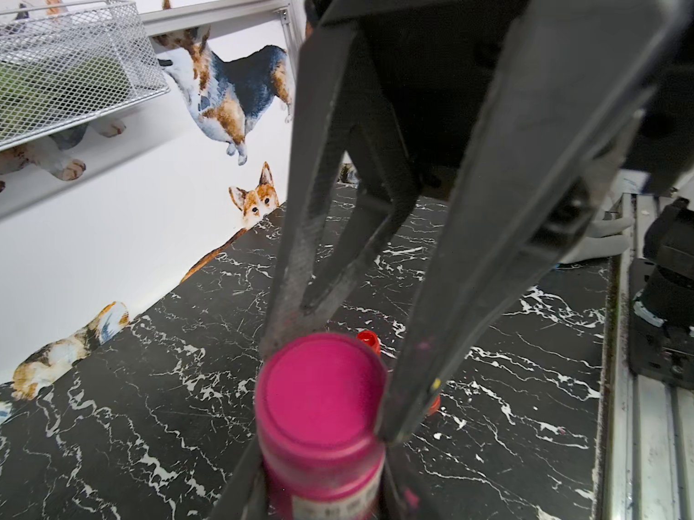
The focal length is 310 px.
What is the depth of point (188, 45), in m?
0.618
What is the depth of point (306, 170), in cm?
8.1
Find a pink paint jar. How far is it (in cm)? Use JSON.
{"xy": [322, 378], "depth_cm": 7.2}
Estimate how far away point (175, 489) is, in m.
0.349
